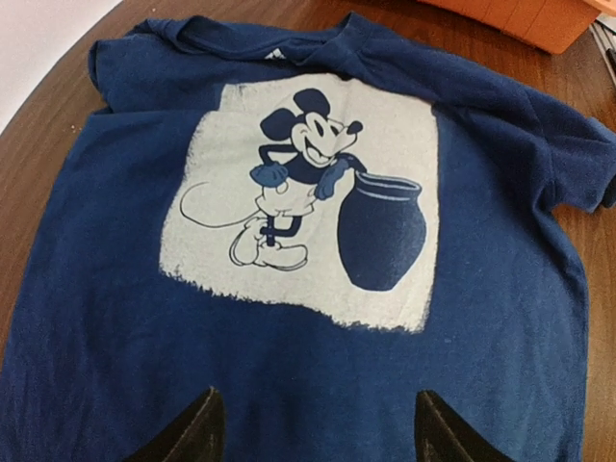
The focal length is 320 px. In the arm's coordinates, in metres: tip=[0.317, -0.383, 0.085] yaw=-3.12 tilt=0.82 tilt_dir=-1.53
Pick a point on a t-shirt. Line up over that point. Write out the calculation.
T-shirt: at (300, 223)
Going straight down, the gripper lands at: (321, 392)
Error right in the image ≈ -0.013 m
Error up in the image ≈ 0.097 m
Image right, in the arm's axes = (cos(yaw), sin(yaw)) = (cos(-3.12), sin(-3.12)) = (-1.000, -0.022)
Image up, in the arm's axes = (-sin(yaw), cos(yaw)) = (0.022, -1.000)
Move = error right × image right + error up × image up = -0.013 × (-1.000, -0.022) + 0.097 × (0.022, -1.000) = (0.015, -0.097) m
New position = tip + move = (0.317, -0.383) + (0.015, -0.097) = (0.332, -0.480) m
Length of the move = √(0.015² + (-0.097)²) = 0.098 m
Lined up before the move (within 0.02 m)? 0.098 ≥ 0.02, so no
